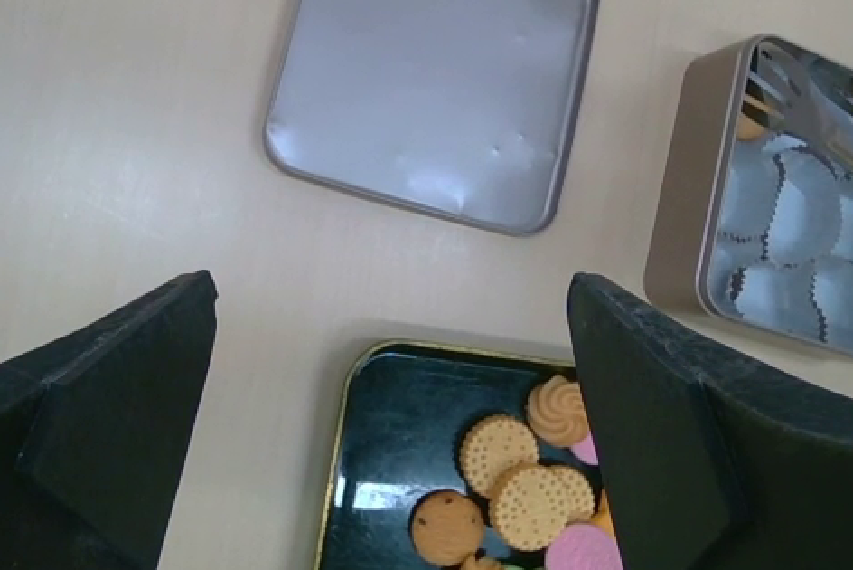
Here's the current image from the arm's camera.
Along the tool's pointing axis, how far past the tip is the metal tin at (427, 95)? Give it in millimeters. 244mm.
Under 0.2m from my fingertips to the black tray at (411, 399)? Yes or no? No.
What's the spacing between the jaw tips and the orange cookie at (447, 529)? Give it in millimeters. 303mm.
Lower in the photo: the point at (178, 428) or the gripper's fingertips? The point at (178, 428).
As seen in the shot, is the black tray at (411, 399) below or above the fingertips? Below.
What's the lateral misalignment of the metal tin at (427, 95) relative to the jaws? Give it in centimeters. 1.2cm right.
